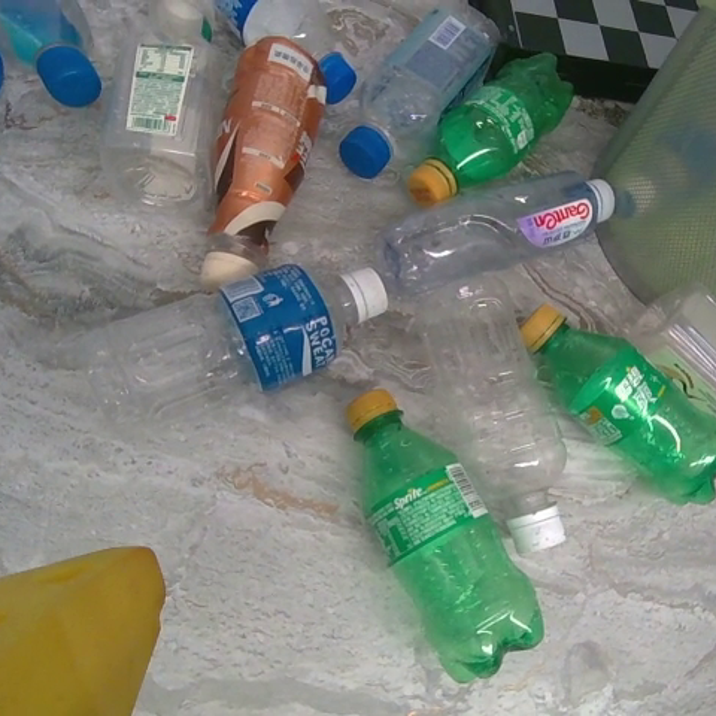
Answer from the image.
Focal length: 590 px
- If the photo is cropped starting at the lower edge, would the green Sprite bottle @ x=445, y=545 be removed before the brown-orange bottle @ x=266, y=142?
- Yes
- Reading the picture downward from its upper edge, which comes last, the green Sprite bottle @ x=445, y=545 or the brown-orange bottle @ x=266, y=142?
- The green Sprite bottle
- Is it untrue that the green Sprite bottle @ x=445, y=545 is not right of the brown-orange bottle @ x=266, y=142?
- Yes
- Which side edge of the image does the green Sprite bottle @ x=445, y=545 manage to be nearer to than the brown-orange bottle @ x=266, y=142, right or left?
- Right
